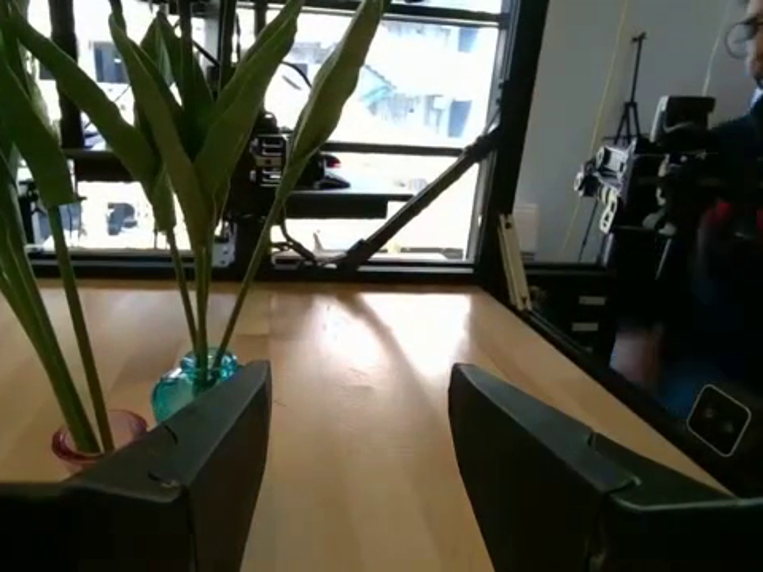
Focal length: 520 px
[request] How far away along the pointing direction is the blue vase at [178, 388] from the gripper fingertips, in cm?
[reply] 18.8
[request] Report the horizontal and vertical correction that brings the gripper in line with the blue vase at [178, 388]. Use cm. Count right and up as positive.
[reply] -9.8, -11.3
